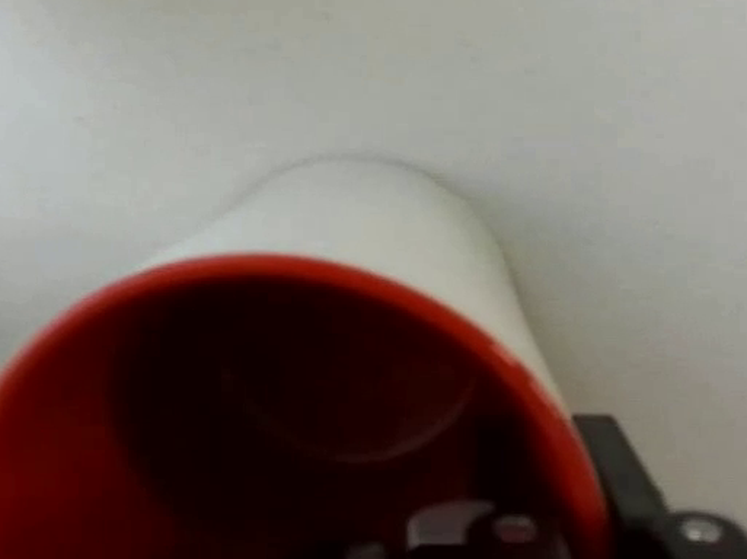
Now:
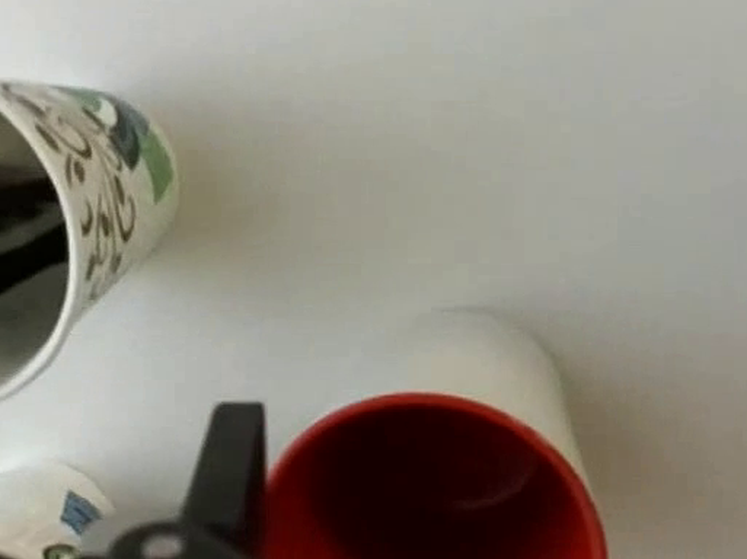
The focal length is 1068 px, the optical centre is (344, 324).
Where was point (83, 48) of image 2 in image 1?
out of view
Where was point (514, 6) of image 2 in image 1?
out of view
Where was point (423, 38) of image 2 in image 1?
out of view
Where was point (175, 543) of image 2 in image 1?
on the gripper
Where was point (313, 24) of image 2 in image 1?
out of view
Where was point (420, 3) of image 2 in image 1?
out of view
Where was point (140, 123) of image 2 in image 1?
out of view
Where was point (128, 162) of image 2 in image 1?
out of view
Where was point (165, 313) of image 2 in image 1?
out of view
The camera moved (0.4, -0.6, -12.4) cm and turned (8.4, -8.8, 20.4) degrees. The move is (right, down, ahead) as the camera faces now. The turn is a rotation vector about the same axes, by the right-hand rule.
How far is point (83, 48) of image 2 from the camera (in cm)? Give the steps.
Match in image 1: out of view, so can't triangulate
Estimated depth ~ 35.1 cm
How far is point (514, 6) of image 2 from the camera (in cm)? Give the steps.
Match in image 1: out of view, so can't triangulate
Estimated depth ~ 32.4 cm
